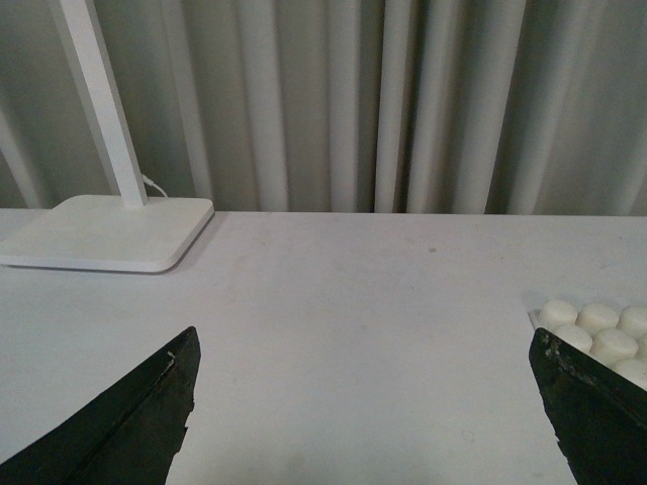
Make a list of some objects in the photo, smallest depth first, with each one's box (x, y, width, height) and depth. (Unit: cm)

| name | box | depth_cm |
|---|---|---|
| white desk lamp | [0, 0, 213, 273] | 46.5 |
| gray curtain | [0, 0, 647, 215] | 50.2 |

